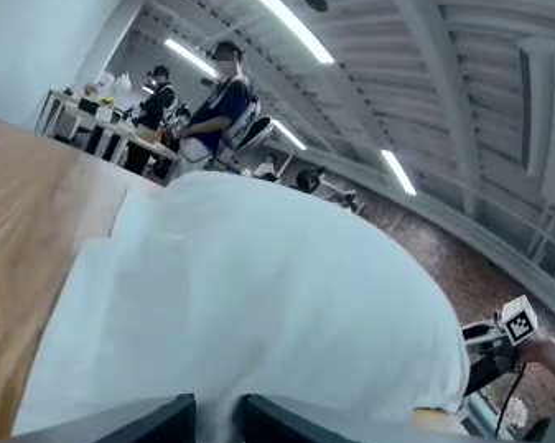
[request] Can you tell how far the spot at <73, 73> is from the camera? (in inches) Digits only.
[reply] 93.7
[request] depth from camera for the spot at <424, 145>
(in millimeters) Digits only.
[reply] 3869
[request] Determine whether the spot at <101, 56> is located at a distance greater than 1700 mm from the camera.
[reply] yes
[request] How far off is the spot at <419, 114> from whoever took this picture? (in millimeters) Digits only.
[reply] 3294
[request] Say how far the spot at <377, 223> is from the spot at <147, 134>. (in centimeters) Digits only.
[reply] 476.0
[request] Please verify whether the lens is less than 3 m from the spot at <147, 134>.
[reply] yes
